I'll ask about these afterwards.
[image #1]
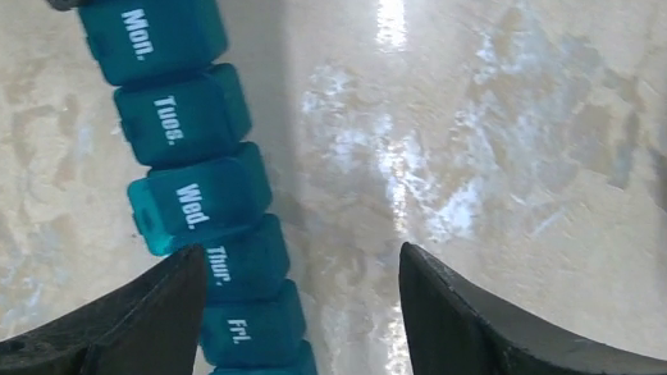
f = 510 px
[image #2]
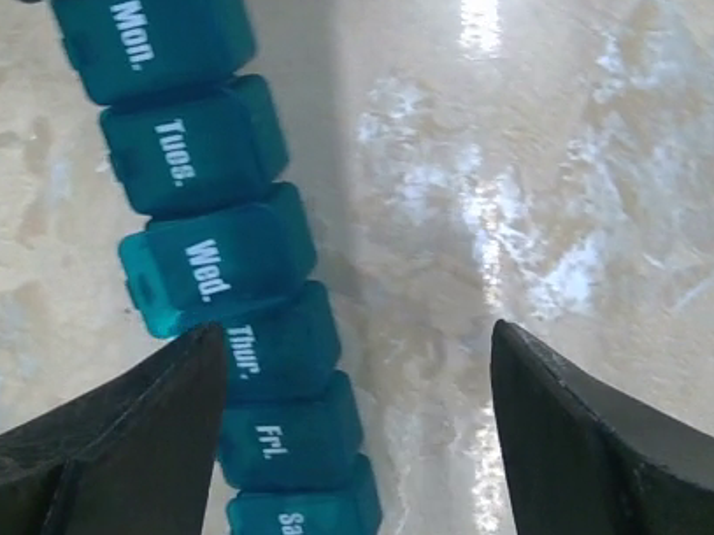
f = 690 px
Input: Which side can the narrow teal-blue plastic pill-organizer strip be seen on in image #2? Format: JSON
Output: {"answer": "left"}
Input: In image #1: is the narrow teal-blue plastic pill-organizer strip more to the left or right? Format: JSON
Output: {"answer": "left"}
